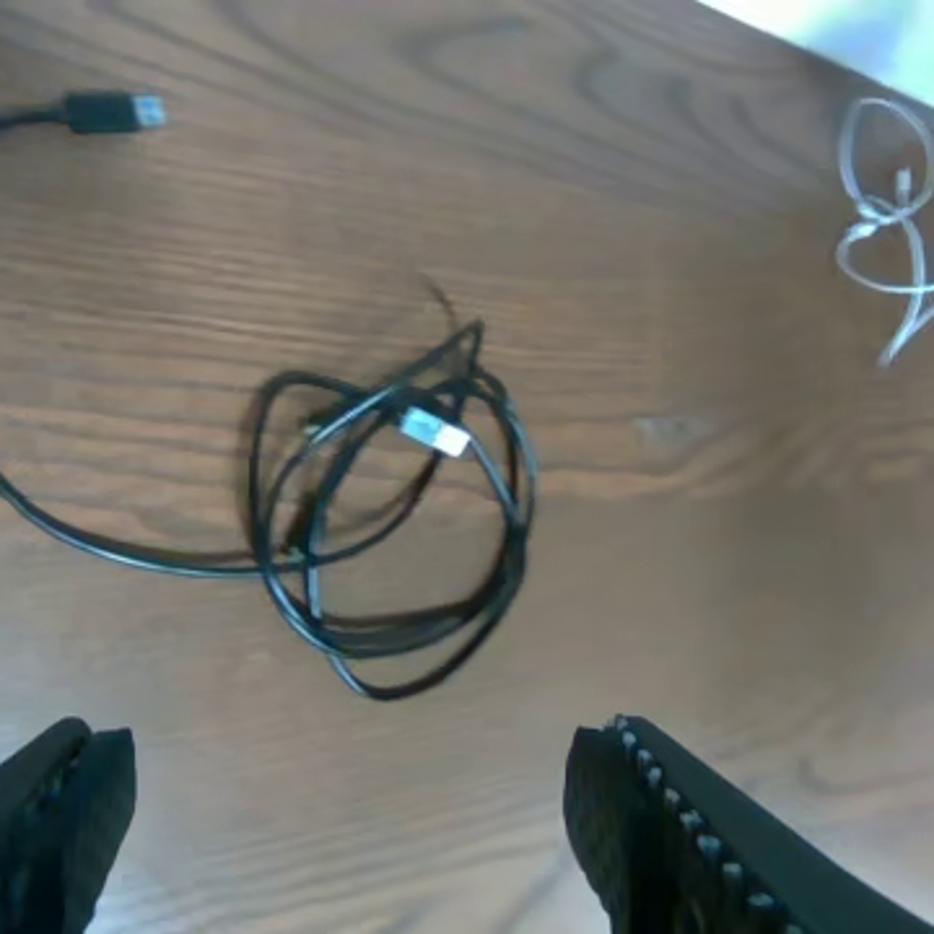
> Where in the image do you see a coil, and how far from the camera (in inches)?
(x=390, y=507), 16.0 inches
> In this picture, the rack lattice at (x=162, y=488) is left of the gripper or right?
Not in frame.
